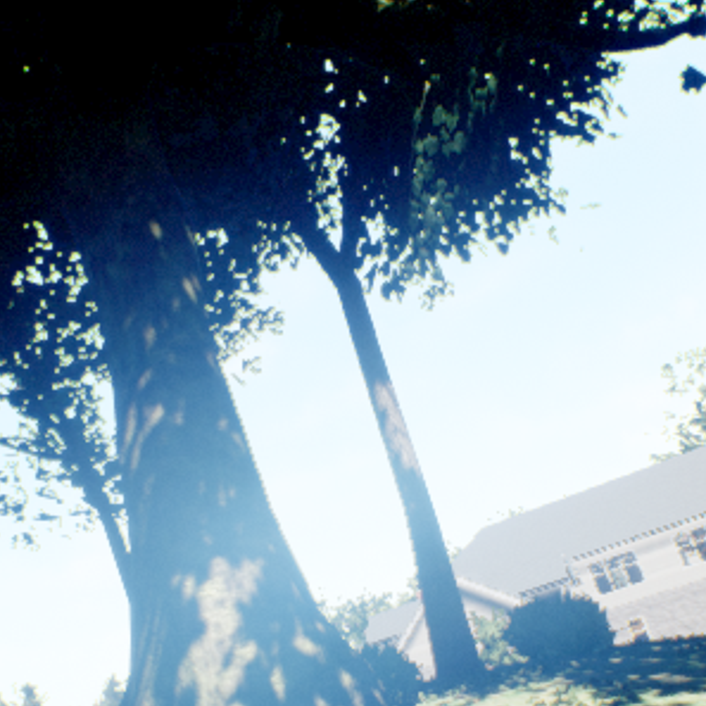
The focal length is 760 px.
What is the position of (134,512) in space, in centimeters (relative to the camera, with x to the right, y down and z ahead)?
(-308, 229, 1046)

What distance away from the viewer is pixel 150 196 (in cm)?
1189

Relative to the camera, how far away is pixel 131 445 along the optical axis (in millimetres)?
10642

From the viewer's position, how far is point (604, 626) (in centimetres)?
1329

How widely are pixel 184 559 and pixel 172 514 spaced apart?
65 cm

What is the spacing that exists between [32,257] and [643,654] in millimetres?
18475

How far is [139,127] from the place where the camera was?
41.3 ft

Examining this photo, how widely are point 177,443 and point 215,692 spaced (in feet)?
11.3

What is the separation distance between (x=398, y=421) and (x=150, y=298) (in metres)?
6.04

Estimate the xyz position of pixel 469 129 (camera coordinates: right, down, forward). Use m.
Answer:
(2.08, -3.77, 14.70)

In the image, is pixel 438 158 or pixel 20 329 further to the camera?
pixel 20 329

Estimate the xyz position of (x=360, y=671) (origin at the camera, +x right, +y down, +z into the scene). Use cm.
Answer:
(10, 448, 998)

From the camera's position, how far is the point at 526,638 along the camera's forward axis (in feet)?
46.8

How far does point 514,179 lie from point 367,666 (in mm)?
9453

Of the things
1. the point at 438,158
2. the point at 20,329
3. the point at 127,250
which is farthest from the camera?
the point at 20,329

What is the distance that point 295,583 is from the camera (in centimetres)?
1048

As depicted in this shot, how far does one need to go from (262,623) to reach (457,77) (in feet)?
36.8

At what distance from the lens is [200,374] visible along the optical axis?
11.2 meters

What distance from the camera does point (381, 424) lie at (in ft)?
51.1

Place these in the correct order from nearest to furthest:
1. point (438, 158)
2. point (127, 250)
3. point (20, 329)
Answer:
1. point (127, 250)
2. point (438, 158)
3. point (20, 329)

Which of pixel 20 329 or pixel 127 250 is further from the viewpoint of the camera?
pixel 20 329

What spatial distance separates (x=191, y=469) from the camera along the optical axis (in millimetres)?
10402
